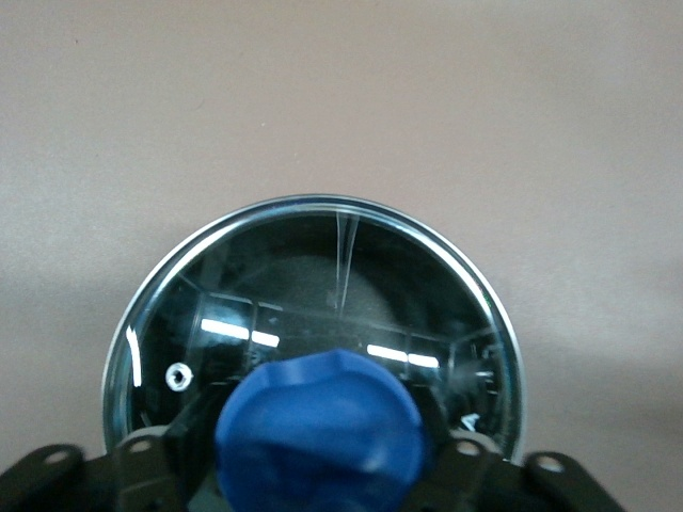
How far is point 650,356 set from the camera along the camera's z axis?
27.1 centimetres

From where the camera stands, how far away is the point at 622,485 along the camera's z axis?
0.859 feet

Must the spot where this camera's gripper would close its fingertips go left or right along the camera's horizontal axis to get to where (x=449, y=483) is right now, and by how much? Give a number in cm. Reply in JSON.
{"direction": "right", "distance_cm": 3.4}

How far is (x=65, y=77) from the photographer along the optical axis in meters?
0.259

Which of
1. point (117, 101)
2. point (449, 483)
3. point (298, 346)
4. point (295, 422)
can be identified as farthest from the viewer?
point (117, 101)

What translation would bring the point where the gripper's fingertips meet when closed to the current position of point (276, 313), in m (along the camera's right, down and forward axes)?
(-0.027, -0.033, 0.063)

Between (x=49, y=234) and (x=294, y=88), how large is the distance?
177 mm

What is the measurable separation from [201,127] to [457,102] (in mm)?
169

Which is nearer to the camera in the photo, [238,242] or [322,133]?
[238,242]

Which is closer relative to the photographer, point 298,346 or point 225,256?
point 225,256

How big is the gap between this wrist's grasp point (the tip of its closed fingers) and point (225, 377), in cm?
5.4

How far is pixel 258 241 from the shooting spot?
7.87 inches

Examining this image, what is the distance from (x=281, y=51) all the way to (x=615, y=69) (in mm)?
233

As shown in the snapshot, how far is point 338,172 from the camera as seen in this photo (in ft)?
0.876

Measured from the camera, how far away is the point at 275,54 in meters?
0.271

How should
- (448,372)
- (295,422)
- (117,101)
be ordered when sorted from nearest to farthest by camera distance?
(295,422) < (448,372) < (117,101)

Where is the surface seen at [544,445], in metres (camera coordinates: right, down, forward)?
(0.127, 0.117, 0.261)

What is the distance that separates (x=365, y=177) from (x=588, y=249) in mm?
157

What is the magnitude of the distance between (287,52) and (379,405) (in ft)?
0.780

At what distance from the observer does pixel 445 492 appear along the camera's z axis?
0.284 feet

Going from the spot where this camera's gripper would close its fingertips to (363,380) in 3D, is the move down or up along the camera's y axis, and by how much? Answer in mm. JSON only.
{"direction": "up", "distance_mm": 26}

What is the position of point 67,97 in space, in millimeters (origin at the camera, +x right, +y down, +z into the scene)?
(-175, -103, 258)

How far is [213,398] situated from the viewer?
14.3cm

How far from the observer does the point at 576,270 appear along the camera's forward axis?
0.273 metres

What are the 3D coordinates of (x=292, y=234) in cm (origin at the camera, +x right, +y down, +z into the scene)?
(-2.6, -1.3, 20.5)

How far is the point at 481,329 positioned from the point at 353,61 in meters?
0.195

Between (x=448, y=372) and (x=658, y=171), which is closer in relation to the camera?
(x=448, y=372)
